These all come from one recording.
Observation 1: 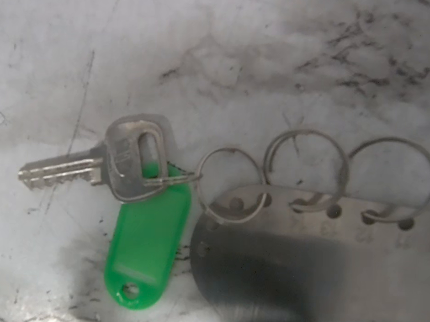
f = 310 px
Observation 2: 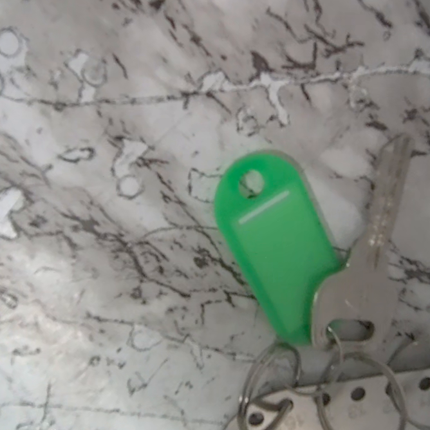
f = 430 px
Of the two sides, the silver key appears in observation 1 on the left.
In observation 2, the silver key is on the right.
